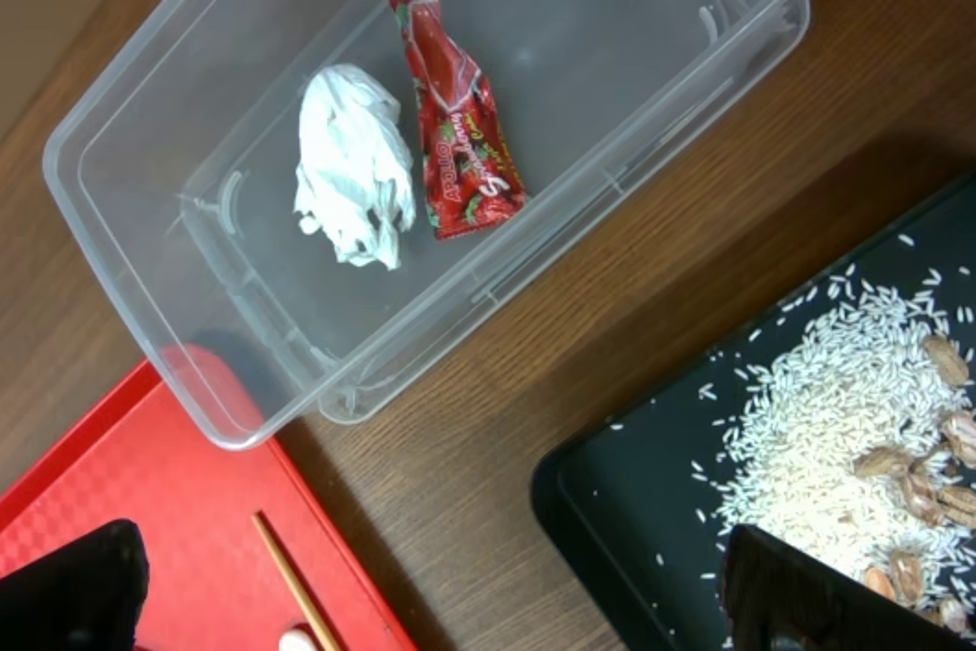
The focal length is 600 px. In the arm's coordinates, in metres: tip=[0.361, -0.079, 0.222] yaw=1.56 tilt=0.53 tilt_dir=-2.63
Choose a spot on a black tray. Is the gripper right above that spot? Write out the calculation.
Black tray: pixel (616, 492)
Where the gripper would land: (555, 408)
Gap right in the picture ≈ 0.031 m
Gap up in the picture ≈ -0.042 m
Picture right, in the arm's axes = (cos(yaw), sin(yaw)) = (cos(1.56), sin(1.56)) = (0.011, 1.000)
Picture up, in the arm's axes = (-sin(yaw), cos(yaw)) = (-1.000, 0.011)
Move = gap right · picture right + gap up · picture up = 0.031 · (0.011, 1.000) + (-0.042) · (-1.000, 0.011) = (0.042, 0.031) m
Target = tip + move = (0.361, -0.079) + (0.042, 0.031) = (0.403, -0.048) m
Length of the move = √(0.042² + 0.031²) = 0.052 m
Lined up (within 0.02 m)? 0.052 ≥ 0.02, so no
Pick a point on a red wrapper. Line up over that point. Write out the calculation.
Red wrapper: pixel (477, 195)
Where the gripper would land: (555, 408)
Gap right in the picture ≈ -0.036 m
Gap up in the picture ≈ 0.109 m
Picture right, in the arm's axes = (cos(yaw), sin(yaw)) = (cos(1.56), sin(1.56)) = (0.011, 1.000)
Picture up, in the arm's axes = (-sin(yaw), cos(yaw)) = (-1.000, 0.011)
Move = gap right · picture right + gap up · picture up = -0.036 · (0.011, 1.000) + 0.109 · (-1.000, 0.011) = (-0.109, -0.035) m
Target = tip + move = (0.361, -0.079) + (-0.109, -0.035) = (0.252, -0.114) m
Length of the move = √((-0.109)² + (-0.035)²) = 0.114 m
Lined up before moving (within 0.02 m)? 0.114 ≥ 0.02, so no
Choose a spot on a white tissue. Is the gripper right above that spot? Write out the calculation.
White tissue: pixel (353, 167)
Where the gripper would land: (555, 408)
Gap right in the picture ≈ -0.101 m
Gap up in the picture ≈ 0.127 m
Picture right, in the arm's axes = (cos(yaw), sin(yaw)) = (cos(1.56), sin(1.56)) = (0.011, 1.000)
Picture up, in the arm's axes = (-sin(yaw), cos(yaw)) = (-1.000, 0.011)
Move = gap right · picture right + gap up · picture up = -0.101 · (0.011, 1.000) + 0.127 · (-1.000, 0.011) = (-0.128, -0.100) m
Target = tip + move = (0.361, -0.079) + (-0.128, -0.100) = (0.233, -0.179) m
Length of the move = √((-0.128)² + (-0.100)²) = 0.162 m
Lined up (within 0.02 m)? 0.162 ≥ 0.02, so no
